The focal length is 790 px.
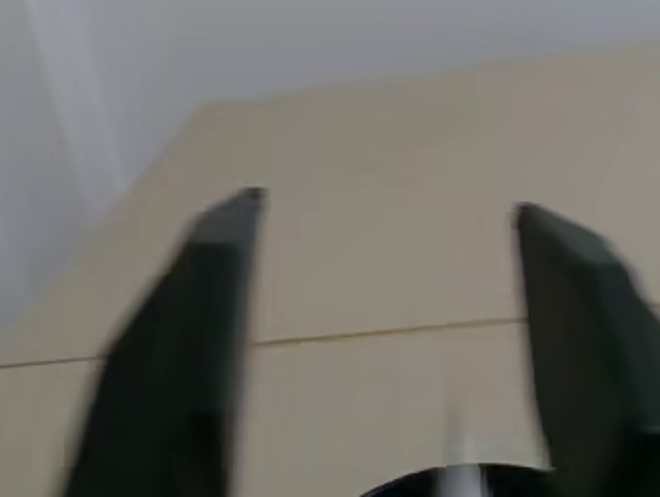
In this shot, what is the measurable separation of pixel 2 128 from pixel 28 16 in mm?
142

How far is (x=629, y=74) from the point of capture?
2.399 ft

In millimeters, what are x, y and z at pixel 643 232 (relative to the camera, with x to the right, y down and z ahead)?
(193, -10, 489)

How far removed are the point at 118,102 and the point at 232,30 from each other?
17.8 cm

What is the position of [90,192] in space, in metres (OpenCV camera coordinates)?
(-0.320, -0.075, 1.043)

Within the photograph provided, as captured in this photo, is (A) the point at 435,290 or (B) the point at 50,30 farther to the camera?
(B) the point at 50,30

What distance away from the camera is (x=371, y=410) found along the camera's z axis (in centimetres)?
39.6

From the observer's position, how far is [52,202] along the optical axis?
103.0 cm

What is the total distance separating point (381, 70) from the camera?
920 millimetres

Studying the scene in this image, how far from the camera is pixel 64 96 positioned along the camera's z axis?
98.3 cm

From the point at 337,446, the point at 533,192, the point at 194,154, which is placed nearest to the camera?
the point at 337,446

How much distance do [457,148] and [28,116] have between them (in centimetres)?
58.8

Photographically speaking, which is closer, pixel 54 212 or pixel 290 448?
pixel 290 448

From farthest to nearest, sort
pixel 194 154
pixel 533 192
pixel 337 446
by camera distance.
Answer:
1. pixel 194 154
2. pixel 533 192
3. pixel 337 446

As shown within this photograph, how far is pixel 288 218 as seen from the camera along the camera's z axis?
0.61 m

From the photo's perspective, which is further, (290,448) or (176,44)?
(176,44)

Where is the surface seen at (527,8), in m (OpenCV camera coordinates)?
(0.221, -0.268, 0.865)

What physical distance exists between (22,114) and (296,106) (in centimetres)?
36.7

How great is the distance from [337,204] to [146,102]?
0.46 metres

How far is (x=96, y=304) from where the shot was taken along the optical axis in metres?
0.55

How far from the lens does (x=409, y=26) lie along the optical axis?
0.89 meters

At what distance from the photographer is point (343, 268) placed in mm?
524

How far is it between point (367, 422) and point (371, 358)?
0.164 feet
